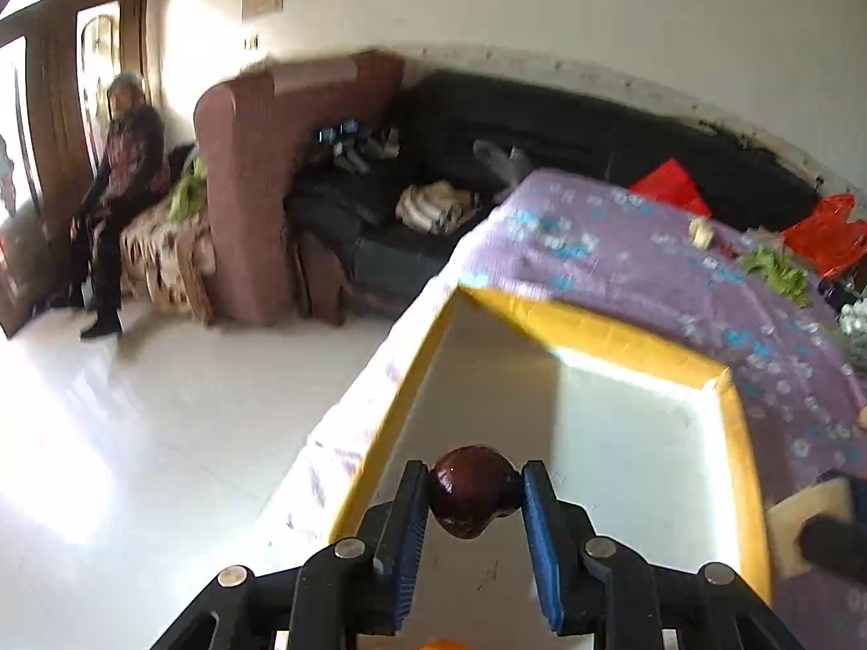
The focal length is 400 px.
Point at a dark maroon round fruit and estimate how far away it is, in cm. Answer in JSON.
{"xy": [472, 493], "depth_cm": 10.0}
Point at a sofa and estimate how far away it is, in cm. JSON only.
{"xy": [543, 142], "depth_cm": 127.2}
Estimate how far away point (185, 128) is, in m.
1.755
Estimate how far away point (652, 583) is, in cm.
6.1
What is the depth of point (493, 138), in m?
1.293
